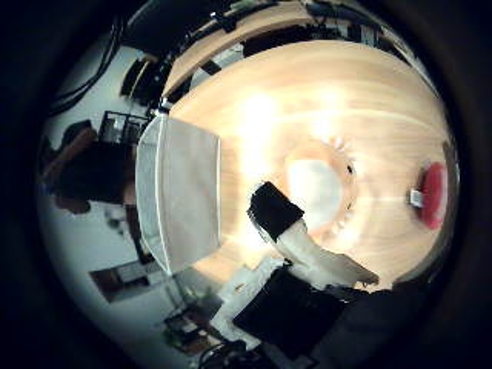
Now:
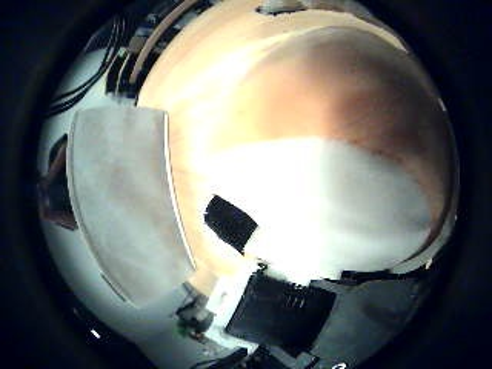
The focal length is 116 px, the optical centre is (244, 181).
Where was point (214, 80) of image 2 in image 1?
[257, 131]
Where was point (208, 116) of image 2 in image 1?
[253, 147]
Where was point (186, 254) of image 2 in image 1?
[218, 229]
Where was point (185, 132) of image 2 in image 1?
[237, 152]
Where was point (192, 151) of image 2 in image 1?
[242, 162]
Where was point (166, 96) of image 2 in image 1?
[218, 125]
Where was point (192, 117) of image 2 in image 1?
[243, 145]
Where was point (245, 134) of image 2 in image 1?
[271, 157]
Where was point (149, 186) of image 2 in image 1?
[209, 178]
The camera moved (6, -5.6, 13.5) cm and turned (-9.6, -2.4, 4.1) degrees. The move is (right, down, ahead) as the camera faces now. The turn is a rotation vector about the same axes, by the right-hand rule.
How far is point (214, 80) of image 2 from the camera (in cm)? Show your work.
Same point in image 1: (257, 131)
Lens distortion: too large to triangulate
Estimated depth ≈ 8.9 cm
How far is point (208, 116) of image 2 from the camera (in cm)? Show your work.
Same point in image 1: (253, 147)
Lens distortion: too large to triangulate
Estimated depth ≈ 10.1 cm
